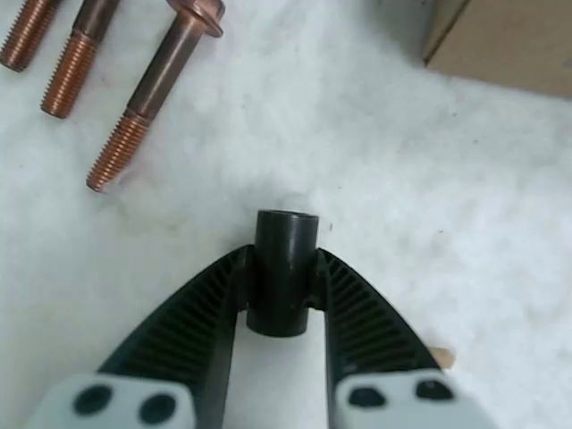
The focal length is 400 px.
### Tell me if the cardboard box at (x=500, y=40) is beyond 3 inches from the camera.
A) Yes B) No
A

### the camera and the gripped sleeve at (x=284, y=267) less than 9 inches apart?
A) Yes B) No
A

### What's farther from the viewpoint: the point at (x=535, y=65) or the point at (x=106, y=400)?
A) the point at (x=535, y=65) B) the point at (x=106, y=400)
A

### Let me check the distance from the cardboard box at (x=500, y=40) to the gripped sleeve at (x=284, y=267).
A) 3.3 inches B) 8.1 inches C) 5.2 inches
A

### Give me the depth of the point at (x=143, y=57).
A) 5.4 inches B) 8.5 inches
A

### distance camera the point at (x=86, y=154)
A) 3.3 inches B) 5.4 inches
B

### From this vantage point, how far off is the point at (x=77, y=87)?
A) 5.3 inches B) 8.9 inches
A

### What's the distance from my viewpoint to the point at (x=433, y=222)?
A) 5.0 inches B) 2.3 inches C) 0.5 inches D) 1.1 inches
A

